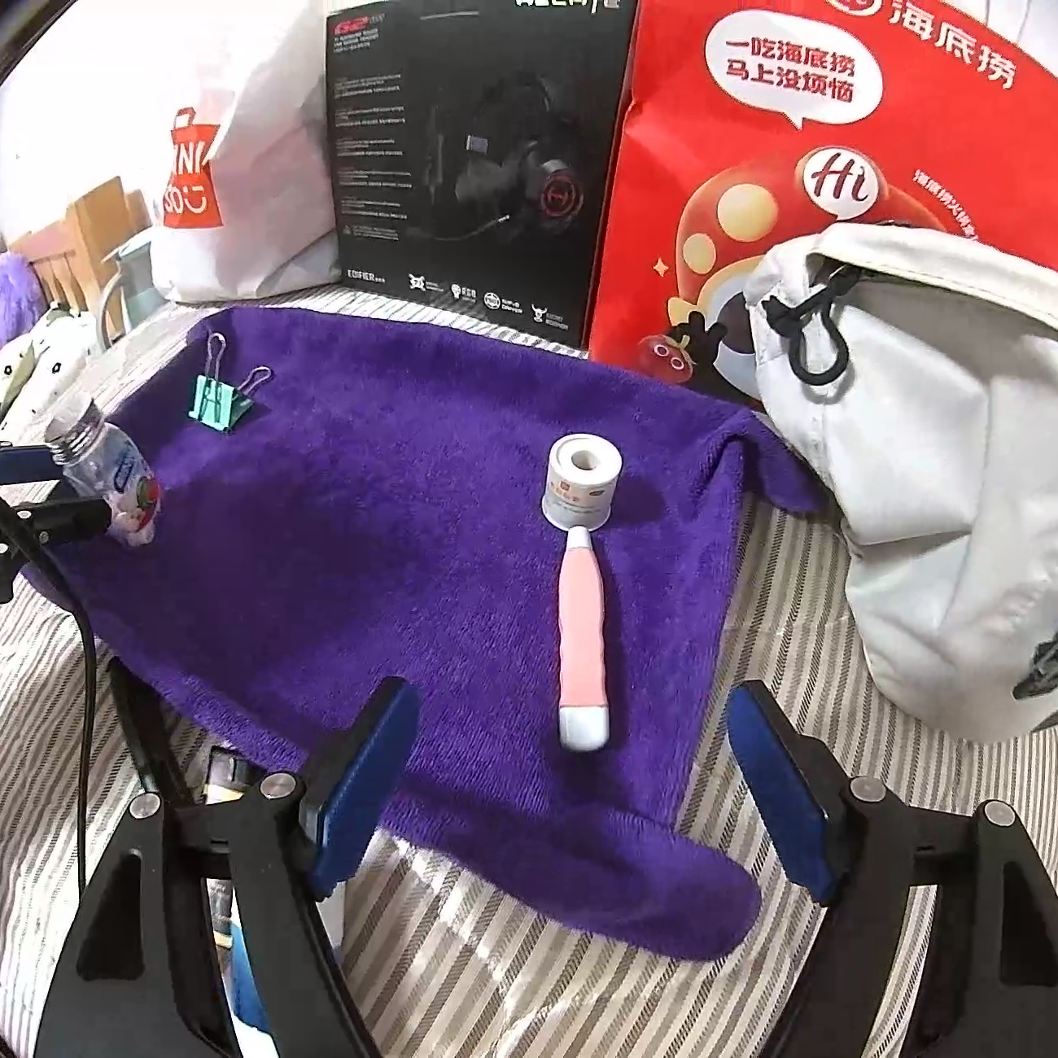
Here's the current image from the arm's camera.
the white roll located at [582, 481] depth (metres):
0.189
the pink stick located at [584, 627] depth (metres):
0.175
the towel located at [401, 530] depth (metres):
0.205
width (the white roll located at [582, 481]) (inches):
1.1
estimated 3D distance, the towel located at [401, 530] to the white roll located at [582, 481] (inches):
3.1
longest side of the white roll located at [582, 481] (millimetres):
39
